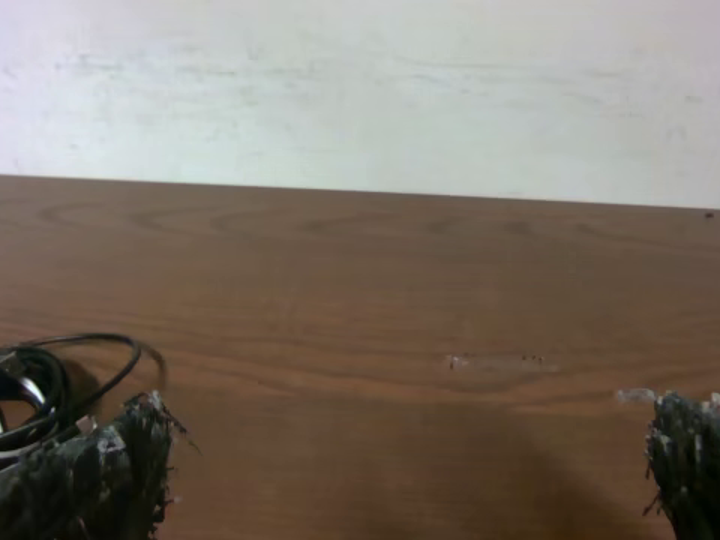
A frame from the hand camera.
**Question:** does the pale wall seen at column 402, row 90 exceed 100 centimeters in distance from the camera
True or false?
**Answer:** False.

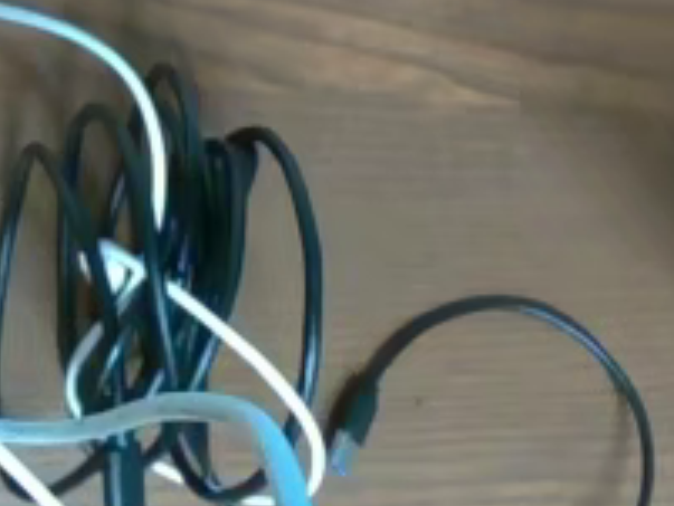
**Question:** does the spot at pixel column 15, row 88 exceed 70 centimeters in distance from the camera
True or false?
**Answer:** False.

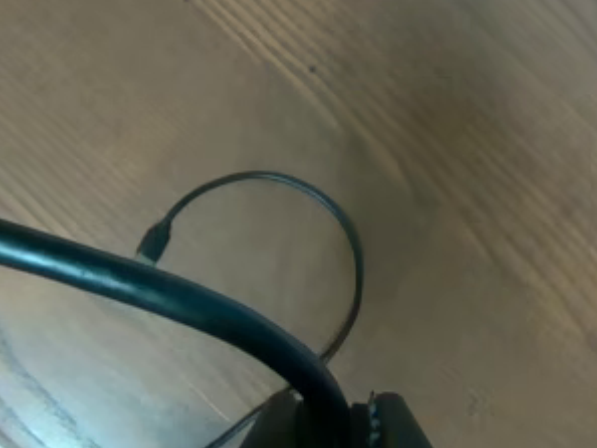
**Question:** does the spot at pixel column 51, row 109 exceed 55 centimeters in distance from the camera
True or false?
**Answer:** False.

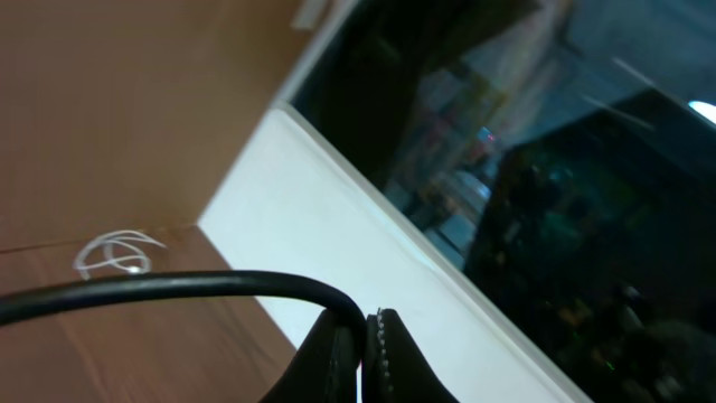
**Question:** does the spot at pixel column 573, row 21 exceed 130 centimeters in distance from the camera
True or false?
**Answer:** False.

